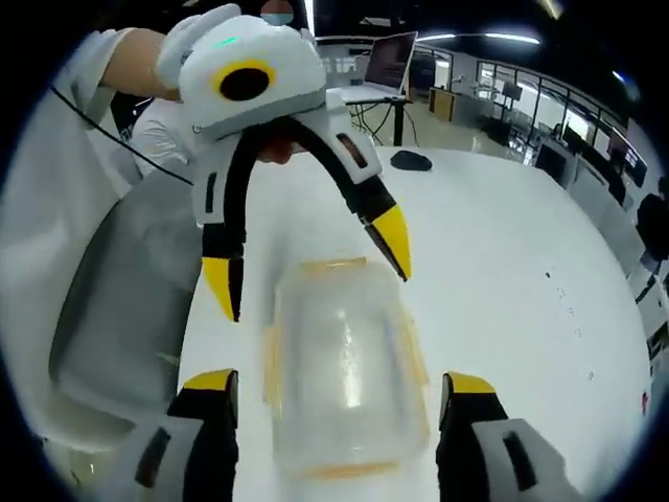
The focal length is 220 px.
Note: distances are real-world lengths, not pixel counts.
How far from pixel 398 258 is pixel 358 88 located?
2.664 ft

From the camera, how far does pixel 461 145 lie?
2.57 metres

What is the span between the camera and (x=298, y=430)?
0.17 metres

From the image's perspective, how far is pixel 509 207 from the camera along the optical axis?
37.3 centimetres

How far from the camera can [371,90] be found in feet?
1.88

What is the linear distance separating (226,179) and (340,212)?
0.27m

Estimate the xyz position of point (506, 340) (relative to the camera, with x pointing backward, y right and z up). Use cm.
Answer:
(-20.6, 21.7, -9.4)

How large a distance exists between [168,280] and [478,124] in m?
5.43

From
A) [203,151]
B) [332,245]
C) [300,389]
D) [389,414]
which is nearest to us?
[203,151]

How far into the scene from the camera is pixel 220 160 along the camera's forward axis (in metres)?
0.12

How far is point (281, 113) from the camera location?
0.10 metres

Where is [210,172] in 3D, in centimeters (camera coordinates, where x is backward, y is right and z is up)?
(-11.8, -8.2, 6.2)

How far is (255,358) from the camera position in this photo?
0.22 meters

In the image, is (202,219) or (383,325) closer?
(202,219)

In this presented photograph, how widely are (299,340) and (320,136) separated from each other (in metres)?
0.20

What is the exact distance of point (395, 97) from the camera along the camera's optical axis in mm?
485

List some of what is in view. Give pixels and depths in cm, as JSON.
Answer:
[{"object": "dark mouse", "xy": [410, 160], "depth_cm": 45.8}, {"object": "white table", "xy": [502, 260], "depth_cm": 28.4}]

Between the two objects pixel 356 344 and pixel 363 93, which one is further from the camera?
pixel 363 93
